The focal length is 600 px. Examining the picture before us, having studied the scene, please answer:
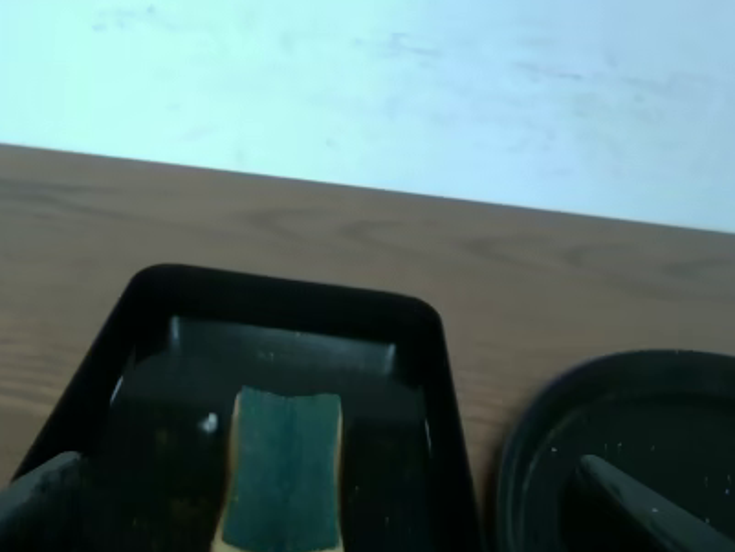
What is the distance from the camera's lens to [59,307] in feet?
1.217

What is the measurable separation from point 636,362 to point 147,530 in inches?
12.14

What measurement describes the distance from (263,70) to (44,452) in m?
0.396

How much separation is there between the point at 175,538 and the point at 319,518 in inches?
2.57

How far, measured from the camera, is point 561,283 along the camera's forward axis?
0.508m

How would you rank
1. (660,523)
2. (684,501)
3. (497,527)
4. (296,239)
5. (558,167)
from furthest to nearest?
(558,167), (296,239), (684,501), (497,527), (660,523)

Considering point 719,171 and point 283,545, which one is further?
point 719,171

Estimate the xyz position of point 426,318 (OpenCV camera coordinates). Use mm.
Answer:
(34, 25, 361)

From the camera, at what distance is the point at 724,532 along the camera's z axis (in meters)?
0.310

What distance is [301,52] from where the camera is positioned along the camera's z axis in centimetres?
52.9

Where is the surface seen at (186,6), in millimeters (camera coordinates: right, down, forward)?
(-157, -233, 503)

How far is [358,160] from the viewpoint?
0.589 meters

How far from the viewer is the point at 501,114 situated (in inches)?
22.61

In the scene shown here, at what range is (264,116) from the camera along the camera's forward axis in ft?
1.833

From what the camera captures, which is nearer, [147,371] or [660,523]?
[660,523]

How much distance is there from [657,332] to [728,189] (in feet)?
0.862

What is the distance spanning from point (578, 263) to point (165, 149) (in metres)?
0.403

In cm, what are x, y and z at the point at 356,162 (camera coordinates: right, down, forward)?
(-1.2, -11.2, 59.1)

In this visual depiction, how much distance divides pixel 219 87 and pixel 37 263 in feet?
0.765

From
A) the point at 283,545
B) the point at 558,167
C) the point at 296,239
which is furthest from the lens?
the point at 558,167

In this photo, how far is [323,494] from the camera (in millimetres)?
253

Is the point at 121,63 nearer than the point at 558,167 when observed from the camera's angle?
Yes

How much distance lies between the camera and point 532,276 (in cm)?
51.2
